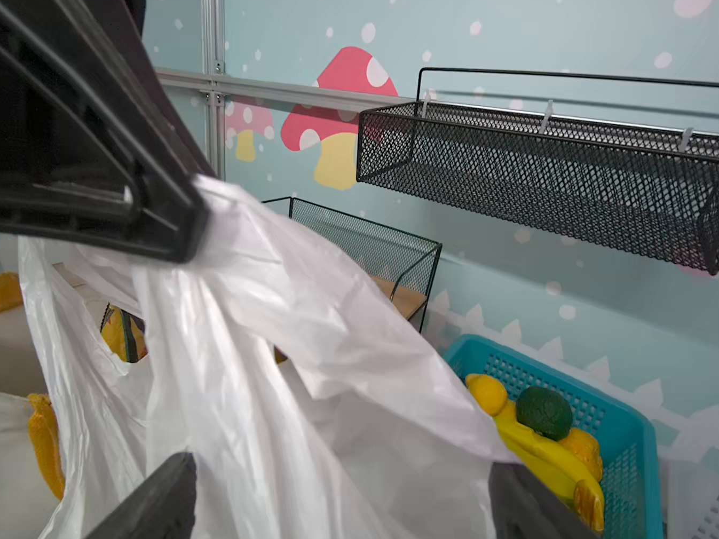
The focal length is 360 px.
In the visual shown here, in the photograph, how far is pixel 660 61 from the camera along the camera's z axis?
42.4cm

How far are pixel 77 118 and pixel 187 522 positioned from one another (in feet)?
0.302

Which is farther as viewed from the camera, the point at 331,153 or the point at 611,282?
the point at 331,153

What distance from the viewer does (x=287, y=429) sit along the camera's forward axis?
85mm

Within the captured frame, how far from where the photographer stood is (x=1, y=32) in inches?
2.74

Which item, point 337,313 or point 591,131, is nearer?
point 337,313

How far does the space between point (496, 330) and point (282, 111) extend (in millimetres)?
582

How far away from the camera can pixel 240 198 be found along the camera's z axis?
0.250ft

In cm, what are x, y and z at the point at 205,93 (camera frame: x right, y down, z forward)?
(-35.4, -37.8, 80.7)

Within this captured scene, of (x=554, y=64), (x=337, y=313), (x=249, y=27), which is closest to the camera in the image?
(x=337, y=313)

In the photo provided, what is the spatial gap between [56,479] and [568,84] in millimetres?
650

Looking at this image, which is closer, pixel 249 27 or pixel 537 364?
pixel 537 364

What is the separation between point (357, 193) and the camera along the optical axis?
69.6cm

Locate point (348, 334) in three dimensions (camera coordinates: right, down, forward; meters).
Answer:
(-0.003, 0.014, 0.081)

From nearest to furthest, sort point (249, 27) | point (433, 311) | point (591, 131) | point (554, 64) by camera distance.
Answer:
1. point (591, 131)
2. point (554, 64)
3. point (433, 311)
4. point (249, 27)

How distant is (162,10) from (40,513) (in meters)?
0.798

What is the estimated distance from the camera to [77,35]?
2.81 inches

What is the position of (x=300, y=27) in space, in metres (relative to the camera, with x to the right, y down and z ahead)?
(-0.115, -0.431, 0.682)

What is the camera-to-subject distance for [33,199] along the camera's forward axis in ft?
0.268

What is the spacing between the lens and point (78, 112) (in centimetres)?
7.0

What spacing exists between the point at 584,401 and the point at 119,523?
61.2 cm

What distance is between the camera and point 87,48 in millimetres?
71

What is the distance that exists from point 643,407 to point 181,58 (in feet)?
3.298
